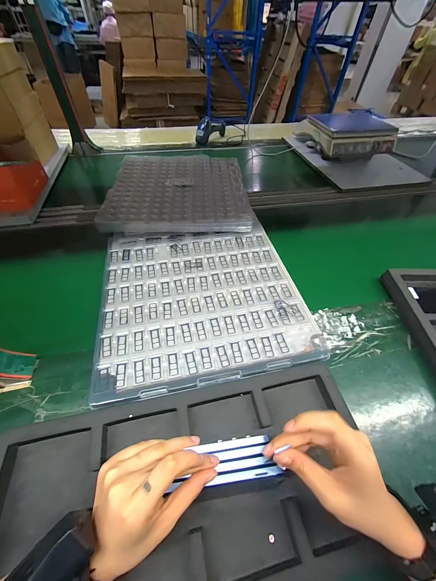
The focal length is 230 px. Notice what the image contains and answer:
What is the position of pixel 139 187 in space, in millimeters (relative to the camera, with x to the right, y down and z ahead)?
(-232, -303, 673)

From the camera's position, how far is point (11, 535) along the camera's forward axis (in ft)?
0.86

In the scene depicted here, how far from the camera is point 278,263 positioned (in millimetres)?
538

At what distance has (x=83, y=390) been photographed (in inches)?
14.85

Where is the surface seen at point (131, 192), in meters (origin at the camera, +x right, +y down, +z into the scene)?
(-0.244, -0.280, 0.650)

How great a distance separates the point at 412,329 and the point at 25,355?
723mm

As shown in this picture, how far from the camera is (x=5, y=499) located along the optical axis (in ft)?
0.93

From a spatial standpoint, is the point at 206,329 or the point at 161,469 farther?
the point at 206,329

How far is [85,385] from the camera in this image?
1.252 ft

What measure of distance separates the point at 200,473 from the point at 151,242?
47.6 cm

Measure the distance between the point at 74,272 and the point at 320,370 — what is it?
1.04 meters

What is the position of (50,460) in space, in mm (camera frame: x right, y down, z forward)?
(-231, 233, 314)

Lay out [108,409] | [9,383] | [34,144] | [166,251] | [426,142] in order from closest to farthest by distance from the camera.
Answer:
[108,409]
[9,383]
[166,251]
[34,144]
[426,142]

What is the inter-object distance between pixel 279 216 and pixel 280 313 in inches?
90.47

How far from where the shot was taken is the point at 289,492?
29.5cm

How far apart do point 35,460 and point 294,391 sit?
0.39 m

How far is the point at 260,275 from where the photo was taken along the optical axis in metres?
0.52

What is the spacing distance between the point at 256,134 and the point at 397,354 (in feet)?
3.91

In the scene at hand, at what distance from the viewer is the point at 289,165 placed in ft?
3.60

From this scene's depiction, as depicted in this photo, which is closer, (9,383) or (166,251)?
(9,383)

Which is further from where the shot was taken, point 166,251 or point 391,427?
point 166,251

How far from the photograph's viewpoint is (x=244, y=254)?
21.89 inches

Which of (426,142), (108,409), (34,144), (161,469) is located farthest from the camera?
(426,142)
